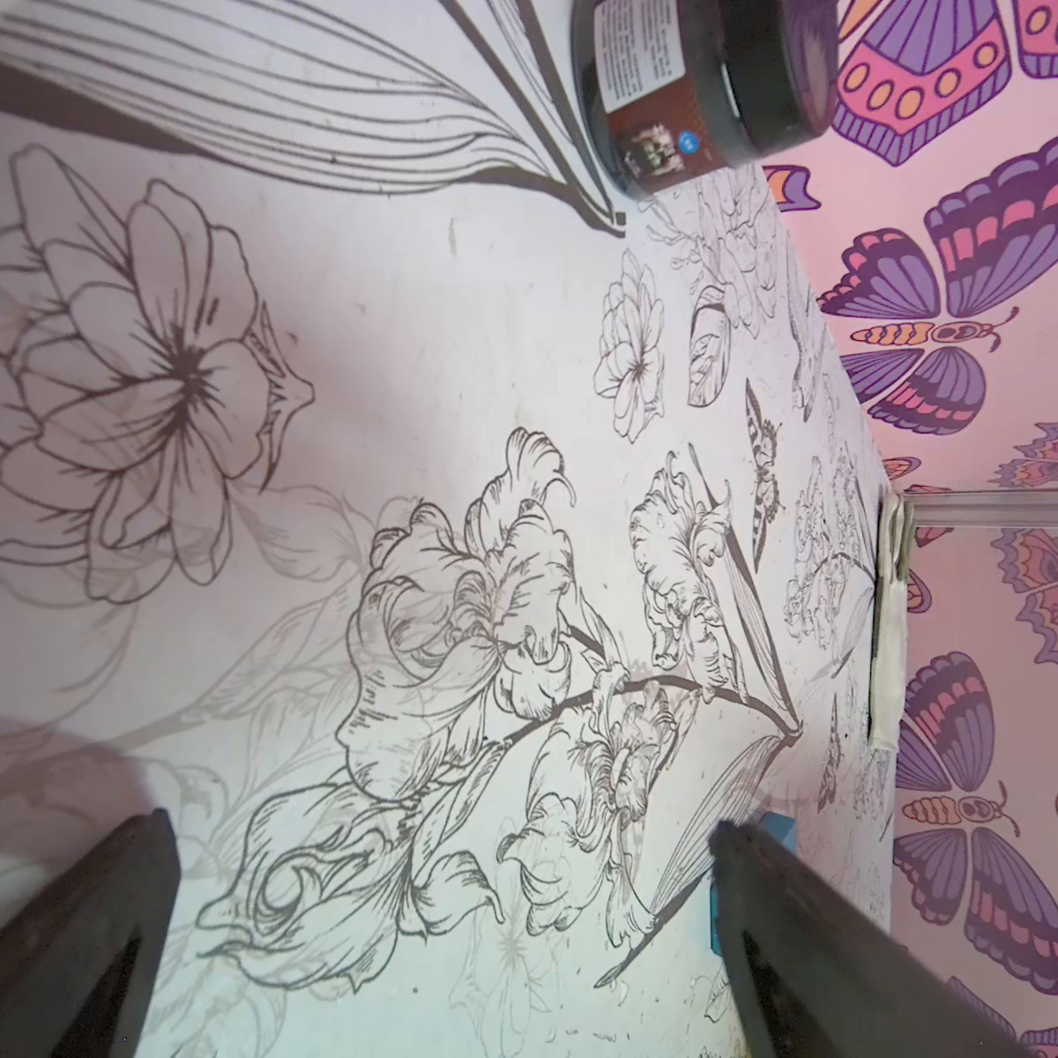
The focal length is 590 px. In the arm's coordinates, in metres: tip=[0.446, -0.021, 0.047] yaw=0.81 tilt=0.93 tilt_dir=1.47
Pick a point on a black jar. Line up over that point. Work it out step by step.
Black jar: pixel (717, 75)
Going straight down, the gripper lands at: (328, 792)
Gap right in the image ≈ 0.095 m
Gap up in the image ≈ 0.170 m
Image right, in the arm's axes = (cos(yaw), sin(yaw)) = (cos(0.81), sin(0.81)) = (0.689, 0.724)
Image up, in the arm's axes = (-sin(yaw), cos(yaw)) = (-0.724, 0.689)
Move = gap right * image right + gap up * image up = 0.095 * (0.689, 0.724) + 0.170 * (-0.724, 0.689) = (-0.058, 0.186) m
New position = tip + move = (0.446, -0.021) + (-0.058, 0.186) = (0.388, 0.165) m
Length of the move = sqrt((-0.058)^2 + 0.186^2) = 0.195 m
Lined up before the move (within 0.02 m)? 0.195 >= 0.02, so no
